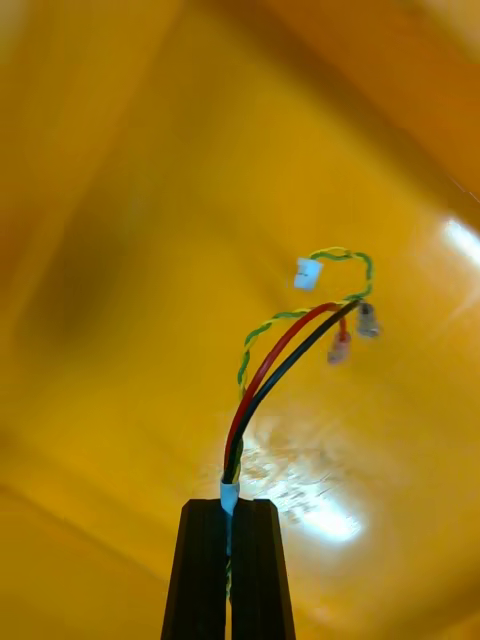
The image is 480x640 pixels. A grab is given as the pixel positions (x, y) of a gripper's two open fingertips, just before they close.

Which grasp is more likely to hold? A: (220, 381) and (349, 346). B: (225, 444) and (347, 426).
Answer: A

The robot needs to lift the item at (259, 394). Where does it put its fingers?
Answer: [[227, 370], [334, 340]]

